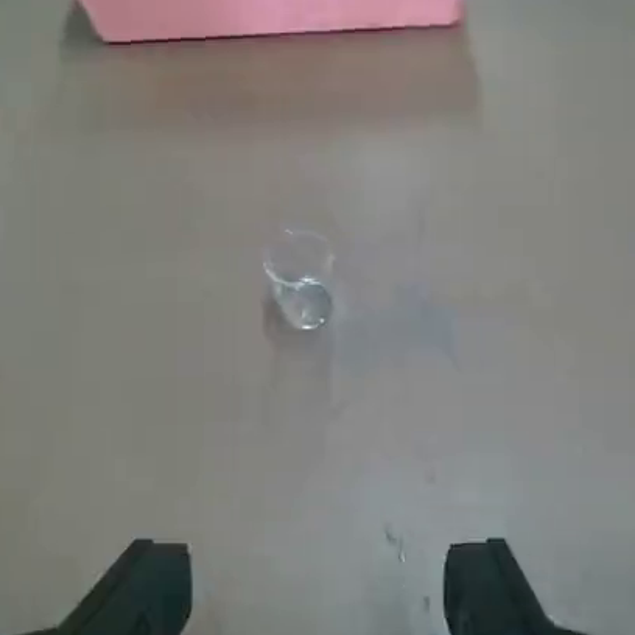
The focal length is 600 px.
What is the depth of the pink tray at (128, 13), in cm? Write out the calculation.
Physical size ~ 29.8 cm
Edges: (87, 12), (461, 12)
Apparent size = 461 - 87 = 374 px
Depth = focal length * physical size / apparent size = 600 * 29.8 / 374 = 47.8 cm
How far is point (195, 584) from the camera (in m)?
0.295
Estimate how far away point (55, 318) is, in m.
0.371
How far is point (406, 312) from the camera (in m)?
0.364
